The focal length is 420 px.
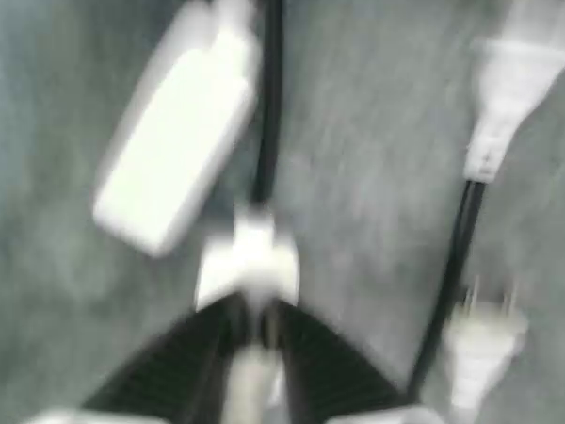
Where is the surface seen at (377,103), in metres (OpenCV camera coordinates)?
(0.024, -0.027, 0.107)

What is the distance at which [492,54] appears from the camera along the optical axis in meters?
0.102

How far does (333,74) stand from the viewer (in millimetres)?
104

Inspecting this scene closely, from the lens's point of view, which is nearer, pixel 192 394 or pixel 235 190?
pixel 192 394

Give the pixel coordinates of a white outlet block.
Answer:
(179,172)

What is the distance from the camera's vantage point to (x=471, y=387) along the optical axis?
135 mm

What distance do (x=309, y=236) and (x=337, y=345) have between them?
0.033 metres

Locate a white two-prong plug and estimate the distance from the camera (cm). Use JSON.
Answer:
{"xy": [248, 262], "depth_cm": 12.1}

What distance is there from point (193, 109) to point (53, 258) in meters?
0.070

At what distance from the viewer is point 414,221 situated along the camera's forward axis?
0.120 metres

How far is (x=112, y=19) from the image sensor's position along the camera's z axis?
0.100 m

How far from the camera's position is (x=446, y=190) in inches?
4.58

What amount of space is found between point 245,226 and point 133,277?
0.128 ft

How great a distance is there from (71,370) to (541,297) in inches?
6.11

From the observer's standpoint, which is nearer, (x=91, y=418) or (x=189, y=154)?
(x=91, y=418)

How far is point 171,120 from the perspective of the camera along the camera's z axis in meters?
0.092

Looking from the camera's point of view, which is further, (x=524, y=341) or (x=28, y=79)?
(x=524, y=341)

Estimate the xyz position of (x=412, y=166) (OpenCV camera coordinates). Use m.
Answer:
(0.035, -0.012, 0.114)

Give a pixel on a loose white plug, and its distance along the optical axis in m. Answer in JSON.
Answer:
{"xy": [485, 342], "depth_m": 0.125}

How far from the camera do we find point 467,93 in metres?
0.106
